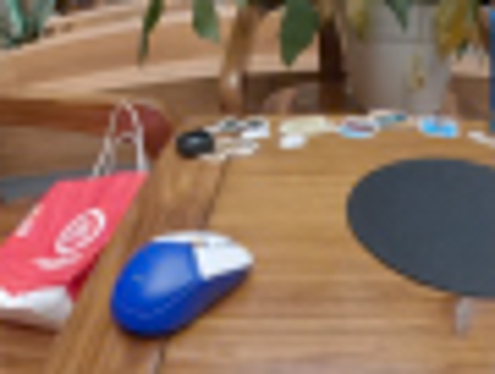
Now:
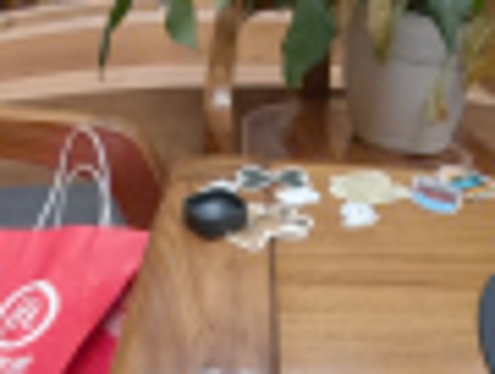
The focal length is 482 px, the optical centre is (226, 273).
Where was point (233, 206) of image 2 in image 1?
[206, 138]
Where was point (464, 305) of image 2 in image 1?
[345, 185]
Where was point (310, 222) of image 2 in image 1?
[256, 146]
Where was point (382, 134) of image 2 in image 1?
[376, 103]
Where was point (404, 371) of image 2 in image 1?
[286, 215]
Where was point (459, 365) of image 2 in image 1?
[325, 213]
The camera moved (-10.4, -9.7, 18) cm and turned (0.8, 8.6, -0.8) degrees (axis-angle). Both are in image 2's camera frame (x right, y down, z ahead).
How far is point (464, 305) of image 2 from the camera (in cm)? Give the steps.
Match in image 1: (345, 185)
Lens distortion: too large to triangulate
Estimated depth ~ 27.9 cm
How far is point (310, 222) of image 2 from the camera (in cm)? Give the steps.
Match in image 1: (256, 146)
Lens distortion: small
With the camera's turn undone = (256, 146) rotated by (-0.8, -8.6, 0.8) degrees = (185, 153)
Shift in x = 185 - 310 = -125 px
Pixels from centre = 185 - 226 = -41 px
Depth = (focal length * move right - pixels from centre * move ahead) / shift = (482 * (-10.4) - (-41) * 18) / (-125) = (-5012.8 - (-738)) / (-125) = -4274.8 / (-125) = 34.2 cm
